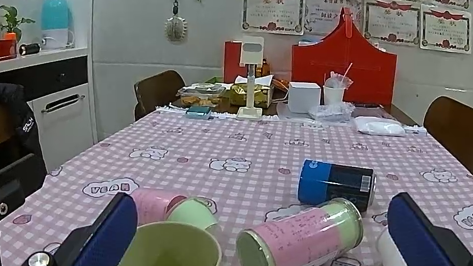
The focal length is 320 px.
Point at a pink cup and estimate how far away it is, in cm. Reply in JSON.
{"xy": [153, 204], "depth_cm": 35.3}
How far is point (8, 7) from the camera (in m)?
1.079
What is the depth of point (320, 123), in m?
0.897
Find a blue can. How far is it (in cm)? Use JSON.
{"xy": [322, 181], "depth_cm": 44.8}
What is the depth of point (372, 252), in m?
0.355
